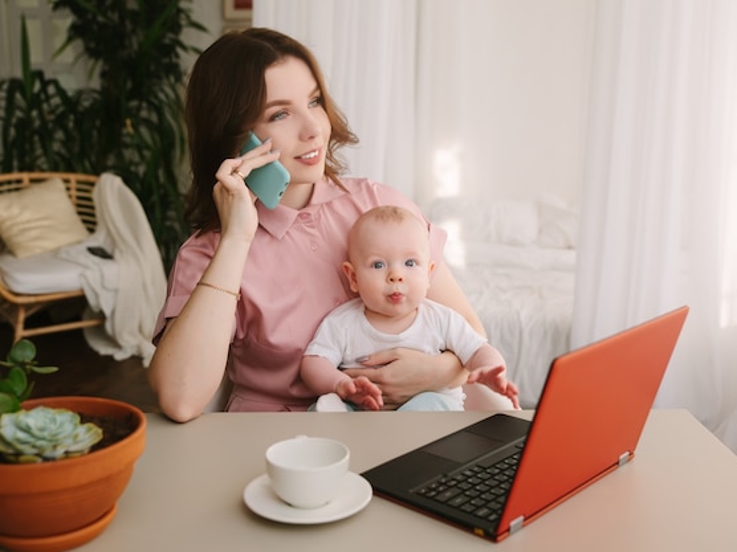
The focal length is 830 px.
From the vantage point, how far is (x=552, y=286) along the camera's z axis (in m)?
3.58

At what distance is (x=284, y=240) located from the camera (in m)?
1.63

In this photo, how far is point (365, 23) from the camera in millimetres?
3001

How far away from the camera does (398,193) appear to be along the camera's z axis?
1.85 meters

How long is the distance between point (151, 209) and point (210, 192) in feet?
11.8

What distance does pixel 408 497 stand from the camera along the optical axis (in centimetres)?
94

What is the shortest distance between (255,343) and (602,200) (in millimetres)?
1607

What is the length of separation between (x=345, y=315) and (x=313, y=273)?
0.12m

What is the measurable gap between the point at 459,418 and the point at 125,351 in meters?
3.31

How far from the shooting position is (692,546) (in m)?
0.86

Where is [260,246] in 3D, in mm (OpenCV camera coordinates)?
(-209, -57, 1613)

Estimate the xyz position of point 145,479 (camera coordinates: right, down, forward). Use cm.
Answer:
(-27, 25, 101)

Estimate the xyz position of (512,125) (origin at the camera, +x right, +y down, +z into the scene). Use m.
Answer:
(0.86, -0.90, 4.95)

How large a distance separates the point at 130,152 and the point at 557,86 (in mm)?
2895

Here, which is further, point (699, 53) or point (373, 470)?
point (699, 53)

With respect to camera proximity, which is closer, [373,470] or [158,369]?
[373,470]

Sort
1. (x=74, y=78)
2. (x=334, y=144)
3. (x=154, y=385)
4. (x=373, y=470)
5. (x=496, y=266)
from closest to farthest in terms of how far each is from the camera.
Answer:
1. (x=373, y=470)
2. (x=154, y=385)
3. (x=334, y=144)
4. (x=496, y=266)
5. (x=74, y=78)

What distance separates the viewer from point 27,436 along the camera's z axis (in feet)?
2.55

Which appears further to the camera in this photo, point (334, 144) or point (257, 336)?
point (334, 144)

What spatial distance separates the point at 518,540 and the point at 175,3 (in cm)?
474

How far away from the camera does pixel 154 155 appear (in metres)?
4.96

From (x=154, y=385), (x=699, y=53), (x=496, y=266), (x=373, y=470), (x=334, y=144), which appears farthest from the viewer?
(x=496, y=266)

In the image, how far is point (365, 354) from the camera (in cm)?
155
